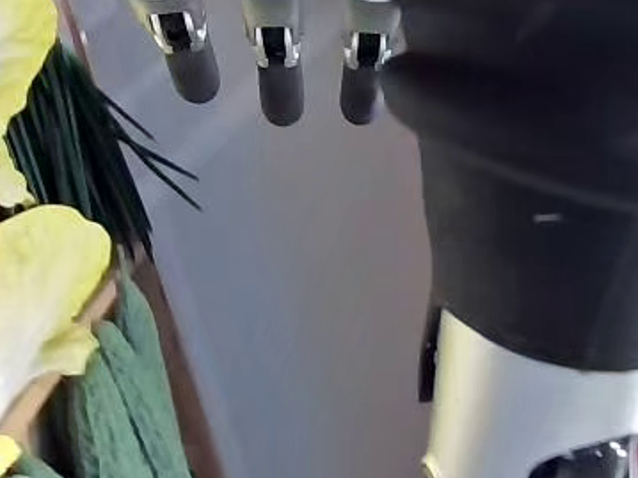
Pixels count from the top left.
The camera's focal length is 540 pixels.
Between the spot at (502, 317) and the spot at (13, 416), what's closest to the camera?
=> spot at (502, 317)
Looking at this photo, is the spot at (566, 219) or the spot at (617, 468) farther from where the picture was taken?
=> spot at (617, 468)
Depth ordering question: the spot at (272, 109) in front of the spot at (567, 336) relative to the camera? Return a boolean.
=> false
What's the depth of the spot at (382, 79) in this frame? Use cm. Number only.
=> 7.9
